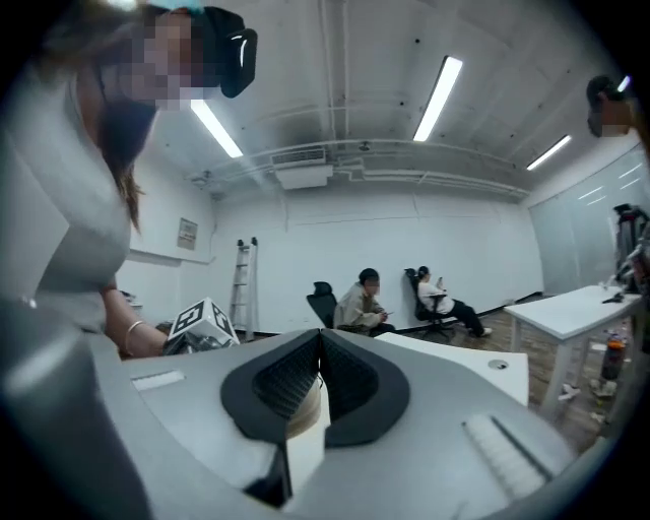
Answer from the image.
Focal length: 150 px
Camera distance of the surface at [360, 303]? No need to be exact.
~1.3 m

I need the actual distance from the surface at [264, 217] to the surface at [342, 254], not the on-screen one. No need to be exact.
~1.7 m

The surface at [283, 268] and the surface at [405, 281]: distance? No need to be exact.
~2.1 m

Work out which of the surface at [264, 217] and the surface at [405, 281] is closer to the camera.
the surface at [405, 281]

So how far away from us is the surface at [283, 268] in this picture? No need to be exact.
~2.6 m

